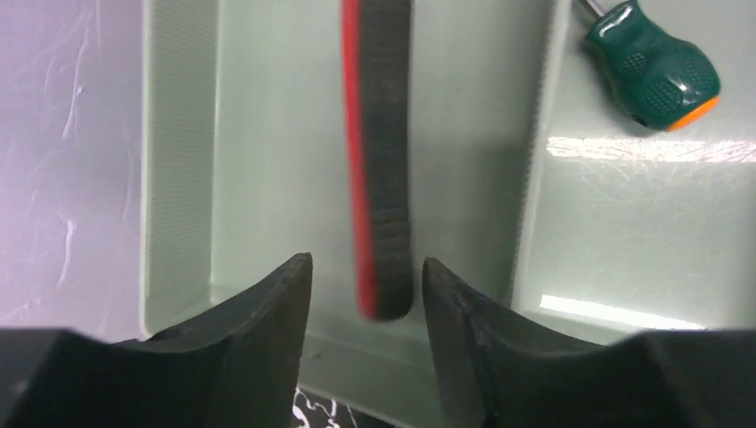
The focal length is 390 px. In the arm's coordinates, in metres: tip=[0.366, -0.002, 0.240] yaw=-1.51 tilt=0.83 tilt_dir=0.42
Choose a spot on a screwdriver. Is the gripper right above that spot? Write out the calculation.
Screwdriver: at (657, 69)
Where the gripper would land: (390, 249)
Offset right in the image ≈ 0.108 m
Offset up in the image ≈ 0.080 m
Image right, in the arm's axes = (cos(yaw), sin(yaw)) = (cos(-1.51), sin(-1.51)) = (0.061, -0.998)
Image up, in the arm's axes = (-sin(yaw), cos(yaw)) = (0.998, 0.061)
Move = offset right × image right + offset up × image up = 0.108 × (0.061, -0.998) + 0.080 × (0.998, 0.061) = (0.086, -0.103) m
New position = tip + move = (0.366, -0.002) + (0.086, -0.103) = (0.452, -0.105) m
Length of the move = √(0.086² + (-0.103)²) = 0.134 m
Lined up (within 0.02 m)? 0.134 ≥ 0.02, so no
